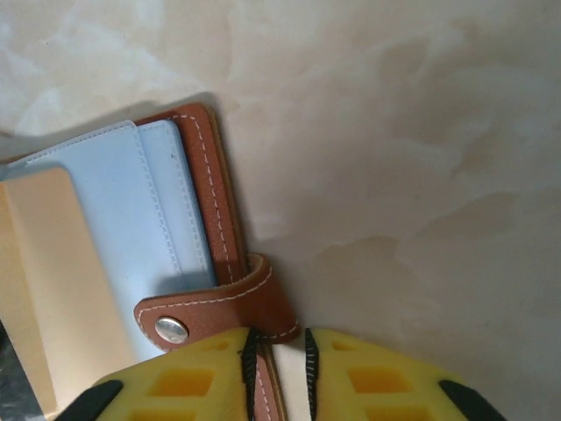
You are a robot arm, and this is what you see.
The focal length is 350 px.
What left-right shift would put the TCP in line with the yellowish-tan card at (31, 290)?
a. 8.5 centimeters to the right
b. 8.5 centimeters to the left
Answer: b
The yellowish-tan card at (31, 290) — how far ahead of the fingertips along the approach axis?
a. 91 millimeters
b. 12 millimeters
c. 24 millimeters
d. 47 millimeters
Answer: c
